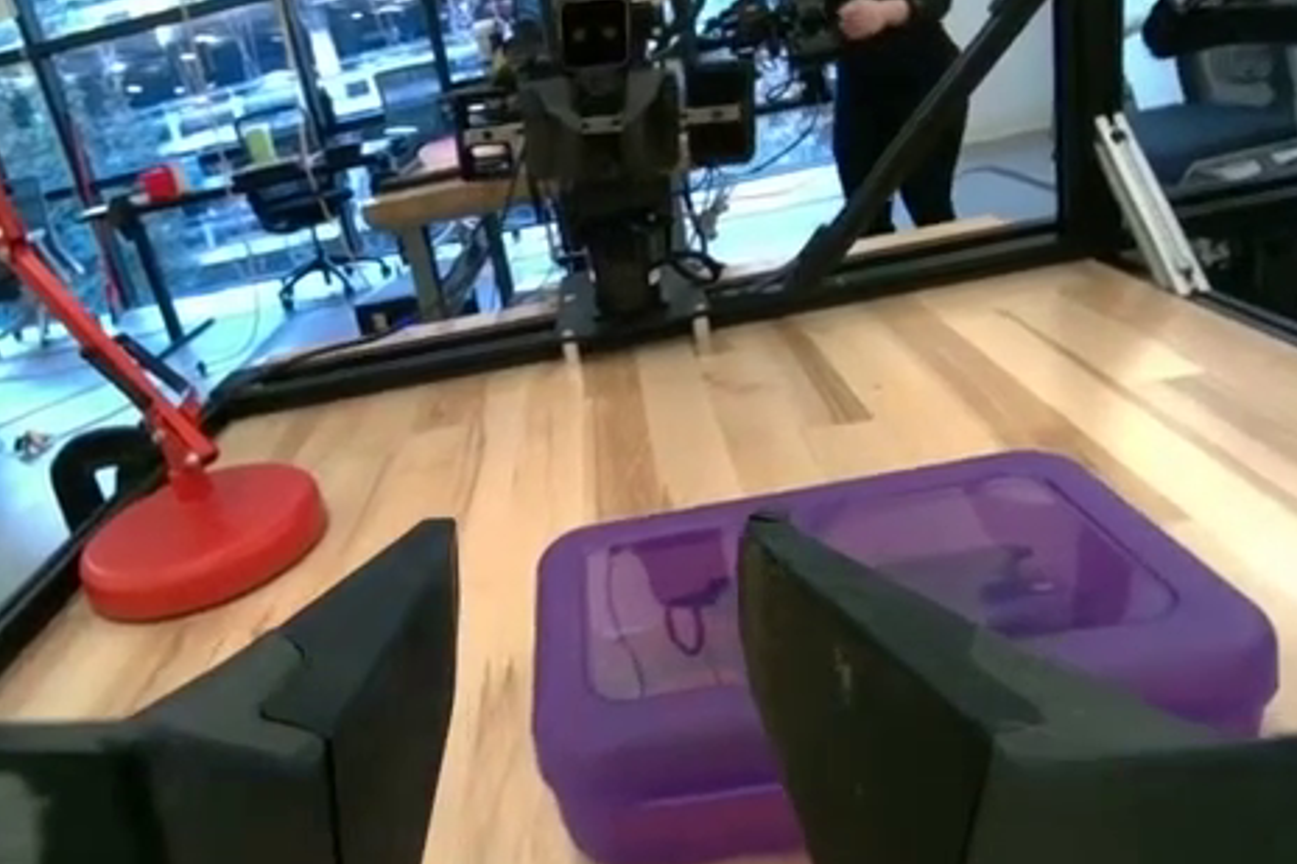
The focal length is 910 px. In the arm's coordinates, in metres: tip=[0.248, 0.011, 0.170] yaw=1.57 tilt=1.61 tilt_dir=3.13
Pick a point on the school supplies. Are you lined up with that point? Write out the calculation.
School supplies: pixel (683, 613)
Spot straight below the gripper: below the image
Error right in the image: about 0.022 m
Error up in the image: about 0.183 m
Image right, in the arm's axes = (cos(yaw), sin(yaw)) = (cos(1.57), sin(1.57)) = (0.001, 1.000)
Image up, in the arm's axes = (-sin(yaw), cos(yaw)) = (-1.000, 0.001)
Move = error right * image right + error up * image up = 0.022 * (0.001, 1.000) + 0.183 * (-1.000, 0.001) = (-0.183, 0.022) m
Goal = tip + move = (0.248, 0.011) + (-0.183, 0.022) = (0.065, 0.033) m
Length of the move = sqrt((-0.183)^2 + 0.022^2) = 0.184 m
Lined up (within 0.02 m)? 0.184 >= 0.02, so no
